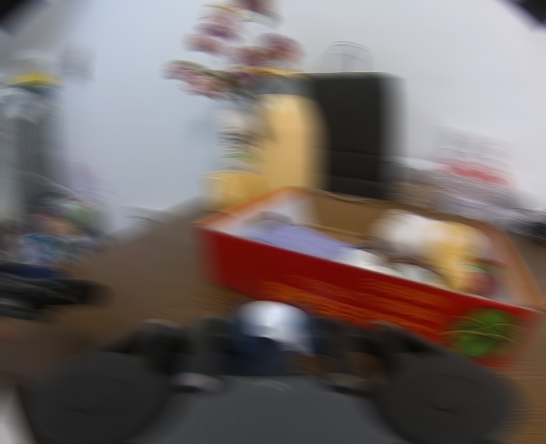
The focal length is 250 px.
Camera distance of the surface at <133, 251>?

39.3 cm

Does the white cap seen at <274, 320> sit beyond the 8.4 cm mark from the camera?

Yes

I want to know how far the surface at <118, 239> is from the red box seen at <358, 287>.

45.9 cm

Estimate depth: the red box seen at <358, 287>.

19.1 cm

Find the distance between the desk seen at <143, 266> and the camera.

34.3 cm

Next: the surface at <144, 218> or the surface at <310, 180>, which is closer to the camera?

The surface at <310, 180>

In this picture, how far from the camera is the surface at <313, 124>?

49.7 cm

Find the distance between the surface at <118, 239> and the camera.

44.3 cm

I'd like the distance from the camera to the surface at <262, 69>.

42.3 cm

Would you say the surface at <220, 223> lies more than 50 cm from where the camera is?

No

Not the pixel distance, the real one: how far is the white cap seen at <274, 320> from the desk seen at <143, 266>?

28.7 cm

